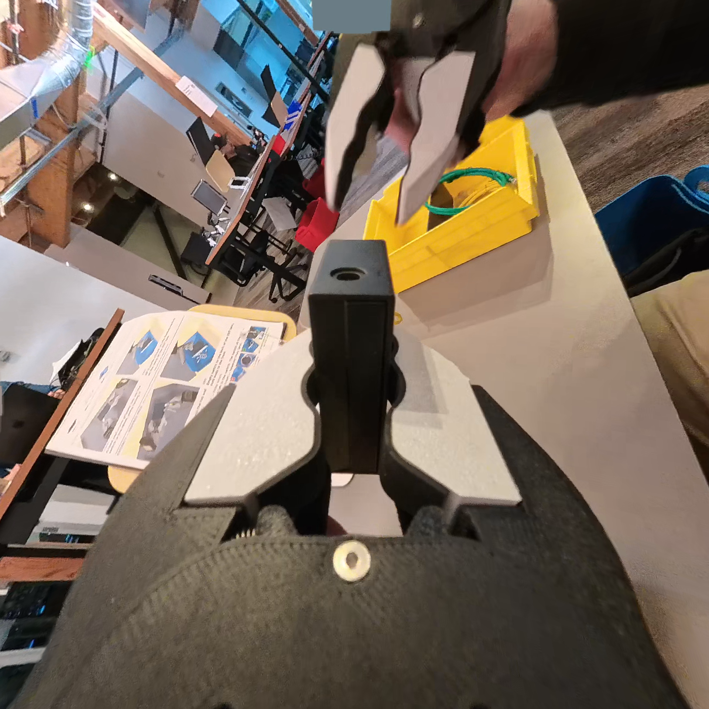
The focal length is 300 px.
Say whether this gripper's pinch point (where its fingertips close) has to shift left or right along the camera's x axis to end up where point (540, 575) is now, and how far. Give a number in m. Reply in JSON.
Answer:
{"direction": "right", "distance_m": 0.031}

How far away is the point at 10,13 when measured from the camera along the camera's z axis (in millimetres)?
2561

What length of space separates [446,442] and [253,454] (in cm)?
4.7

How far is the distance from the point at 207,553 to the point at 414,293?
577 mm

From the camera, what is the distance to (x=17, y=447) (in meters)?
1.335

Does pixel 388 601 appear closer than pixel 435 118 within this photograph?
Yes

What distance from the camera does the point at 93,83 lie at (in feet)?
14.776

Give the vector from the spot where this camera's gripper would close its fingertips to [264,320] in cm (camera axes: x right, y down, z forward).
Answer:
(-17.0, -5.4, 42.0)

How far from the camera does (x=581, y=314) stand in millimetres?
345

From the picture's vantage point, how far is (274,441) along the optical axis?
0.074 m

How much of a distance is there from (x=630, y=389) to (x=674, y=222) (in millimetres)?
765

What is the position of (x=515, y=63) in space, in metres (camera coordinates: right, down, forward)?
(0.109, -0.198, 0.202)

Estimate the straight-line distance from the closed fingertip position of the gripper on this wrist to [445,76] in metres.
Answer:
0.160

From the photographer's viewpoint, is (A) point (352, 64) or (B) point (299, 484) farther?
(A) point (352, 64)

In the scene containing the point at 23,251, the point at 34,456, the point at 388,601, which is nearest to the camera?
the point at 388,601

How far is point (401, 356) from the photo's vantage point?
10.5cm

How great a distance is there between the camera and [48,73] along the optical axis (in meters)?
2.885

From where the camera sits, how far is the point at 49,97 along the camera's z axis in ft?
9.755

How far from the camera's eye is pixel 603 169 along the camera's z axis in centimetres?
114.8

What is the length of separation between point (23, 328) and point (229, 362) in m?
4.725

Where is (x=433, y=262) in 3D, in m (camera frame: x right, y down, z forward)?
(0.138, -0.162, 0.522)

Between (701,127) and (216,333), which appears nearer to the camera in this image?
(216,333)

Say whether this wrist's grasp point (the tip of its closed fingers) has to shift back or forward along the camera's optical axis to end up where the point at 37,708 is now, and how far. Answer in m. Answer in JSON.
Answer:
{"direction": "back", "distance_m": 0.105}

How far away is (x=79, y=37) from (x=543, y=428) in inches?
205.57

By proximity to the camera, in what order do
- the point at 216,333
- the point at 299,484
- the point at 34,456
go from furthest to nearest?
the point at 34,456 → the point at 216,333 → the point at 299,484

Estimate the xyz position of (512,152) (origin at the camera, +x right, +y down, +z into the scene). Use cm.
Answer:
(27.0, -34.6, 50.9)

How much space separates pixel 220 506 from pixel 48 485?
1.818m
